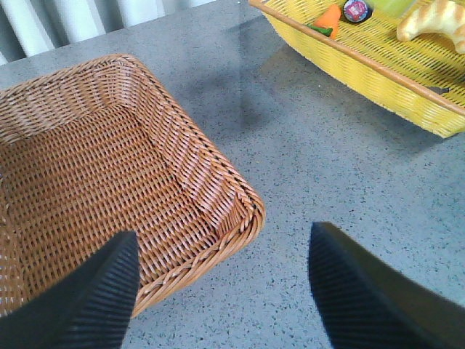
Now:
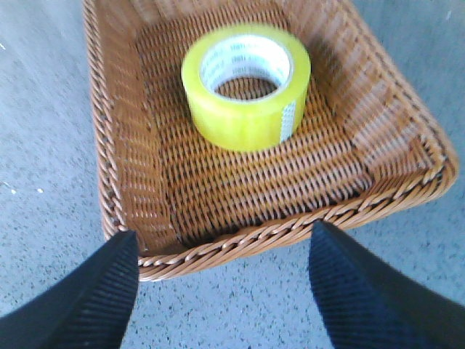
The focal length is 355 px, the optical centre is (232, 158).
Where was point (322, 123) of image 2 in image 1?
[175, 199]
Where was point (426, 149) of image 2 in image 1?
[243, 203]
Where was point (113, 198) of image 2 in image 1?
out of view
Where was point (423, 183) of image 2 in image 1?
[241, 231]
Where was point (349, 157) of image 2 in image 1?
[198, 222]
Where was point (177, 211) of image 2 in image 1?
hidden
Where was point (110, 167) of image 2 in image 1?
out of view
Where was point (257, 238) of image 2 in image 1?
hidden
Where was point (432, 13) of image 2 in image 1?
[253, 97]
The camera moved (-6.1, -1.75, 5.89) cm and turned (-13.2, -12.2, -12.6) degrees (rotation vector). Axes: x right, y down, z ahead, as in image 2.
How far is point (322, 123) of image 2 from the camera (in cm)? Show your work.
Same point in image 1: (175, 199)
Lens distortion: small
Without the rotation = (175, 199) rotated by (13.2, 12.2, 12.6) degrees = (252, 112)
Parallax in x = 252 - 322 = -70 px
Pixels from centre = 252 - 232 = 20 px
Depth = (focal length × move right - pixels from centre × move ahead) / parallax = (355 × (-6.1) - 20 × 5.89) / (-70) = (-2165.5 - 117.8) / (-70) = -2283.3 / (-70) = 32.6 cm
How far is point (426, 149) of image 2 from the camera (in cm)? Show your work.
Same point in image 1: (243, 203)
Lens distortion: small
Without the rotation = (243, 203) rotated by (13.2, 12.2, 12.6) degrees = (319, 131)
Parallax in x = 319 - 426 = -107 px
Pixels from centre = 319 - 232 = 87 px
Depth = (focal length × move right - pixels from centre × move ahead) / parallax = (355 × (-6.1) - 87 × 5.89) / (-107) = (-2165.5 - 512.43) / (-107) = -2677.93 / (-107) = 25.0 cm
